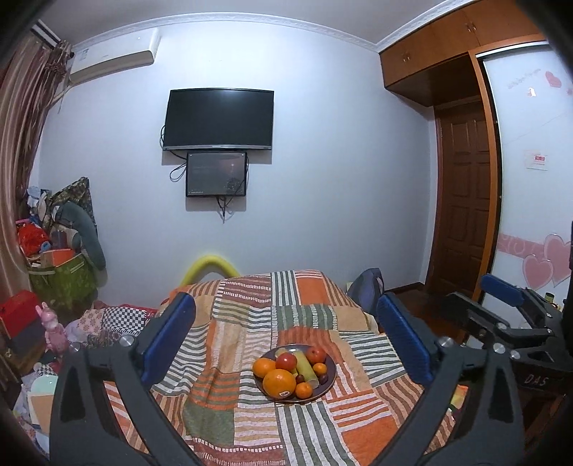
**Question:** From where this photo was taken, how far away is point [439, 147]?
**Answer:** Close to 174.3 centimeters.

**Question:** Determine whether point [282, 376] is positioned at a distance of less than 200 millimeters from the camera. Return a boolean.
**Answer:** False

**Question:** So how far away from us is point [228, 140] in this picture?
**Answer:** That's 128.0 centimeters.

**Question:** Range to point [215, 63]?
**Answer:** I'd say 120.0 centimeters.

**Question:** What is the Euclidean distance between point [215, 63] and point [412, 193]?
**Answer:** 204.9 centimeters or so.

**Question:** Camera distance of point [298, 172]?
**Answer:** Looks like 152.5 centimeters.

